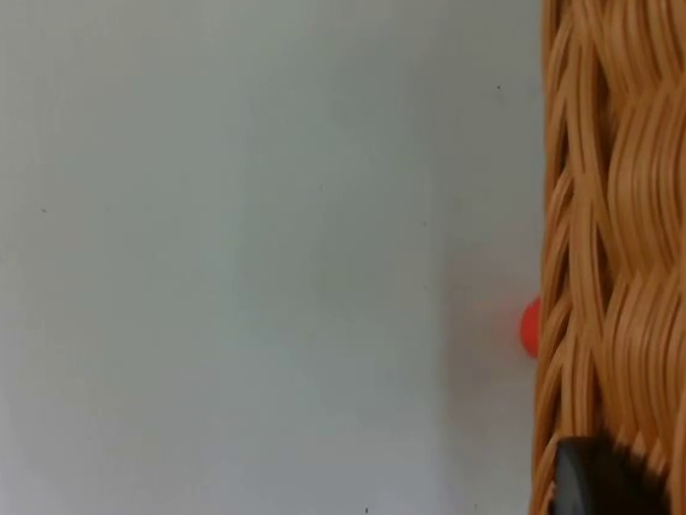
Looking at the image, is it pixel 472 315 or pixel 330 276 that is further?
pixel 472 315

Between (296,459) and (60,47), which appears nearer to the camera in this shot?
(60,47)

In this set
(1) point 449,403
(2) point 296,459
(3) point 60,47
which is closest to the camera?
(3) point 60,47

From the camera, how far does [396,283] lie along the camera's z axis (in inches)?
11.59

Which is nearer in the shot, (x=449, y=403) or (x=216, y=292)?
(x=216, y=292)

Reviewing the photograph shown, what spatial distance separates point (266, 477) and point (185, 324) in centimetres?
6.4

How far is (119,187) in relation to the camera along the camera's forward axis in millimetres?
251

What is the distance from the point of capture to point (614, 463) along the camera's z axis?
10.8cm

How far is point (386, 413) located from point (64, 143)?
0.15 m

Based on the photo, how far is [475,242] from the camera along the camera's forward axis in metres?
0.31

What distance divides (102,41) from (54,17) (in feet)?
0.05

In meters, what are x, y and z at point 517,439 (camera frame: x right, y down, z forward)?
(0.075, 0.078, 0.318)

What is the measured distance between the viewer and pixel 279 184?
0.901 ft

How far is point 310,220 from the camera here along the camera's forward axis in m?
0.28

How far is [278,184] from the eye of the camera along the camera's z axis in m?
0.28

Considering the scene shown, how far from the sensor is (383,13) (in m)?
0.29

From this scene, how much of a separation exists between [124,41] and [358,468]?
0.576ft

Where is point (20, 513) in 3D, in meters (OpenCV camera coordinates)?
(-0.103, 0.081, 0.236)

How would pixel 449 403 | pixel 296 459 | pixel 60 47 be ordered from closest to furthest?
1. pixel 60 47
2. pixel 296 459
3. pixel 449 403

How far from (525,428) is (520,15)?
176mm

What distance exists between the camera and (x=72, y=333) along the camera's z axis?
0.799 ft

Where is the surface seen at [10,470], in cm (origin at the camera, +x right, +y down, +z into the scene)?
(-10.5, 6.7, 23.5)

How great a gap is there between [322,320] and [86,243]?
0.09 m
